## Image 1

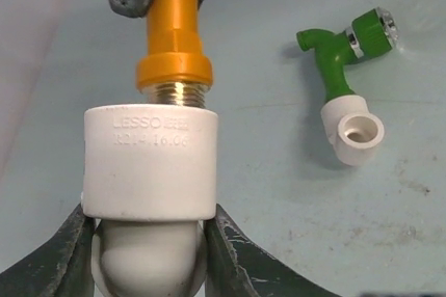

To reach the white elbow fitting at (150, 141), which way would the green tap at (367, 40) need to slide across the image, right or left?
Left.
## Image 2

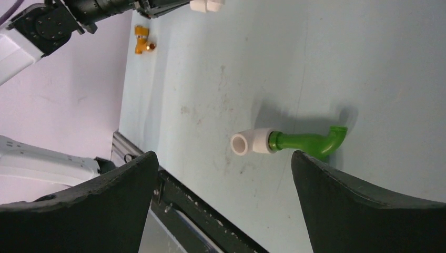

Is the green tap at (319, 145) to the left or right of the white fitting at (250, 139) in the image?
Right.
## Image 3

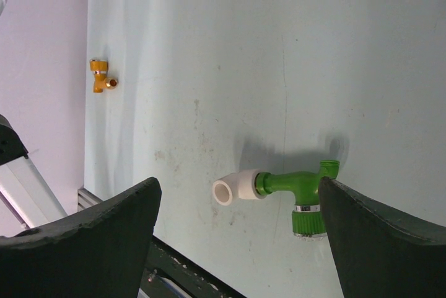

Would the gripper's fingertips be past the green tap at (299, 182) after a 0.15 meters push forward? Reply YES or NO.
YES.
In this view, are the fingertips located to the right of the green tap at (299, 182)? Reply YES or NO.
NO.
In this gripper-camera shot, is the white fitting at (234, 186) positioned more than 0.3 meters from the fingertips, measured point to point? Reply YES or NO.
NO.
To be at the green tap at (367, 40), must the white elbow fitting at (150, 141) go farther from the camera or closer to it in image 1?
Farther.
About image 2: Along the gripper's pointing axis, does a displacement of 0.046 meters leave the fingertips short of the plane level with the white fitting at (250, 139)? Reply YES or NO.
YES.
